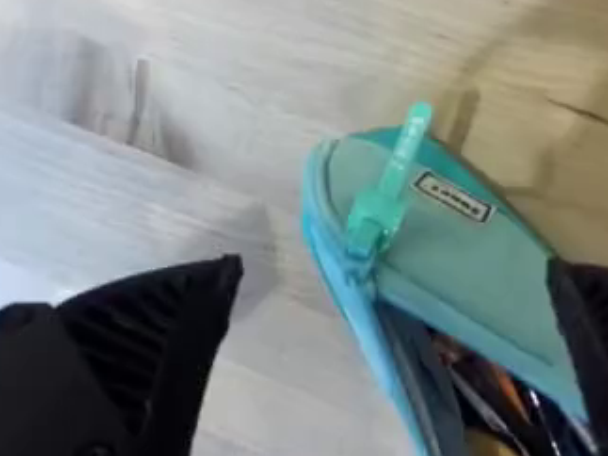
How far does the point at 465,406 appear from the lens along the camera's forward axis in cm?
30.6

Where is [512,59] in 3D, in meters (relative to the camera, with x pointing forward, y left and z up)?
(0.297, -0.093, 0.075)

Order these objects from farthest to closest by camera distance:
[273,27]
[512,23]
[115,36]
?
[115,36] > [273,27] > [512,23]

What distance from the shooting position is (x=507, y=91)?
300 millimetres

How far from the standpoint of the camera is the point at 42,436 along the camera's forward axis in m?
0.140

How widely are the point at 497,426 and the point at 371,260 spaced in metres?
0.118

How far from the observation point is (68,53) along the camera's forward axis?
1.238 feet

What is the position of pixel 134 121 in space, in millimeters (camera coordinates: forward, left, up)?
(372, 87, 56)

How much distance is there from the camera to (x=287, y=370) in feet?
1.209

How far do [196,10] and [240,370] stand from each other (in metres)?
0.188

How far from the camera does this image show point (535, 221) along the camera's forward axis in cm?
30.7

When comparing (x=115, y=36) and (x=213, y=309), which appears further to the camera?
(x=115, y=36)

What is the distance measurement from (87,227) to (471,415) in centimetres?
22.9

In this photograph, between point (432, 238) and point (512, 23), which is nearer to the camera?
point (432, 238)

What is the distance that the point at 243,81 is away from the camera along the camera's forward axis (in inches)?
13.60

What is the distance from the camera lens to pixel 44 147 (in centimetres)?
39.4

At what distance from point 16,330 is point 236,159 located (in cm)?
19.7

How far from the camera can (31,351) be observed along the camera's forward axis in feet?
0.536

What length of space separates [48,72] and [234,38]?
110mm

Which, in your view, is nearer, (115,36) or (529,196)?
(529,196)

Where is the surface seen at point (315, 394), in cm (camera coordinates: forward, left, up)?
(36.5, -0.7, -8.7)

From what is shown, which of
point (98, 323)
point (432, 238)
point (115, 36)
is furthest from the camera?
point (115, 36)

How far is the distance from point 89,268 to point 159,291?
22.6 centimetres
